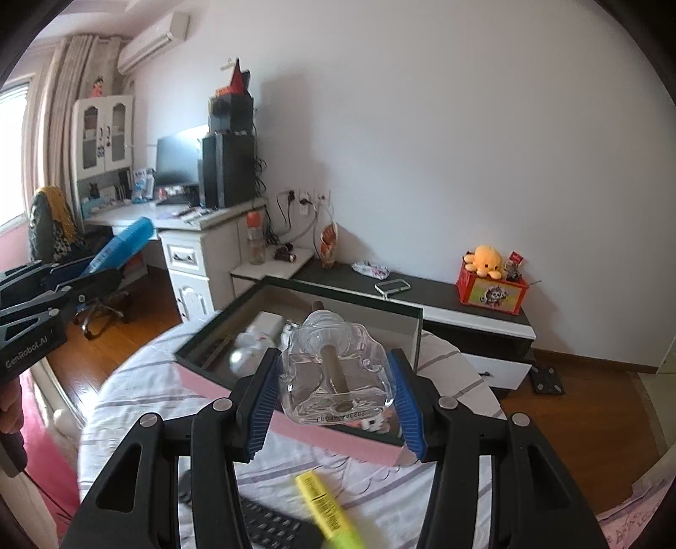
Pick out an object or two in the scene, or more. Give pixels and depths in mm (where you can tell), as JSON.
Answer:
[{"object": "black remote", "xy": [270, 528]}, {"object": "clear glass bottle", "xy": [338, 376]}, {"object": "open pink-walled box", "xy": [338, 439], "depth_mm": 221}, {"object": "yellow highlighter", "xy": [325, 511], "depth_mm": 168}]

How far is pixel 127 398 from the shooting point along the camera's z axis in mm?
246

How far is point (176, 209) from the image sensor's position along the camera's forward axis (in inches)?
45.24

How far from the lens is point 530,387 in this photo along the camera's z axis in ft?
3.549

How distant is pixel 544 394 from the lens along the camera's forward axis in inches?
40.26

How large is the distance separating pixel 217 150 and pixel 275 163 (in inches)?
14.51

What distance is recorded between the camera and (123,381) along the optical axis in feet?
0.877

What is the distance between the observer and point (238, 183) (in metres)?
1.150

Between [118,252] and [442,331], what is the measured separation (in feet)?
3.676

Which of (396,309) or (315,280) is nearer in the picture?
(396,309)

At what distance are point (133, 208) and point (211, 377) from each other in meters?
1.795

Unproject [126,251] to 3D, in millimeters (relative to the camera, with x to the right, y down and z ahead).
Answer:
(-151, -27, 145)

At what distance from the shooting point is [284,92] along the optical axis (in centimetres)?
107.3

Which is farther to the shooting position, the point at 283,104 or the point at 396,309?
the point at 283,104

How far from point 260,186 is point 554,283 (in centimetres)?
176.9

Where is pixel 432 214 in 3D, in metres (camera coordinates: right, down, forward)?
(0.483, -0.361, 1.163)

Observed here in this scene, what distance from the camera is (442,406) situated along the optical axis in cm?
7.2

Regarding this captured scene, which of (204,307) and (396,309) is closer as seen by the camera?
(396,309)
